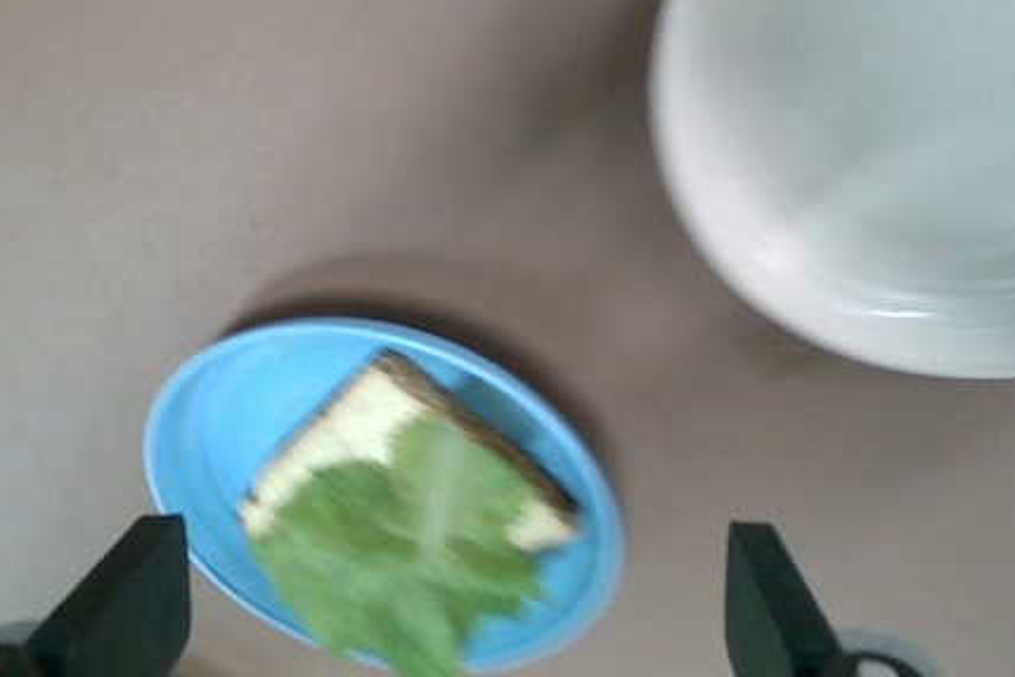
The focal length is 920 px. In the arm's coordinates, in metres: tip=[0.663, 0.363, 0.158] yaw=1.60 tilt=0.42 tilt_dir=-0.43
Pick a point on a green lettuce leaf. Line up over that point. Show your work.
Green lettuce leaf: pixel (391, 559)
Spot straight below the gripper: (584, 156)
Offset right in the picture ≈ -0.072 m
Offset up in the picture ≈ -0.175 m
Picture right, in the arm's axes = (cos(yaw), sin(yaw)) = (cos(1.60), sin(1.60)) = (-0.029, 1.000)
Picture up, in the arm's axes = (-sin(yaw), cos(yaw)) = (-1.000, -0.029)
Move = offset right * picture right + offset up * picture up = -0.072 * (-0.029, 1.000) + (-0.175) * (-1.000, -0.029) = (0.177, -0.067) m
Target = tip + move = (0.663, 0.363) + (0.177, -0.067) = (0.840, 0.296) m
Length of the move = sqrt(0.177^2 + (-0.067)^2) = 0.189 m
Already lined up (within 0.02 m)? 0.189 >= 0.02, so no
